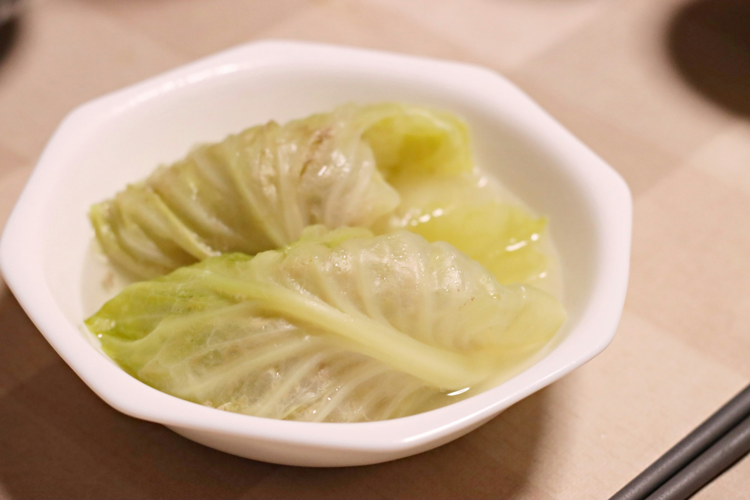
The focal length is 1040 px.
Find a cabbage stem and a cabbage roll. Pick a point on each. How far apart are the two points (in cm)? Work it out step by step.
Cabbage stem: pixel (358, 333), depth ~ 26.4 cm
Cabbage roll: pixel (326, 327), depth ~ 26.4 cm
Offset in the image plane ~ 0.8 cm
Depth offset = 26.4 - 26.4 = 0.0 cm
Straight-line distance = sqrt(offset in the image plane**2 + depth offset**2) = sqrt(0.8**2 + 0.0**2) = 0.8 cm
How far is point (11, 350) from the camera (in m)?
0.321
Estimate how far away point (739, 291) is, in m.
0.342
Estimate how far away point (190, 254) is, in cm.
31.9
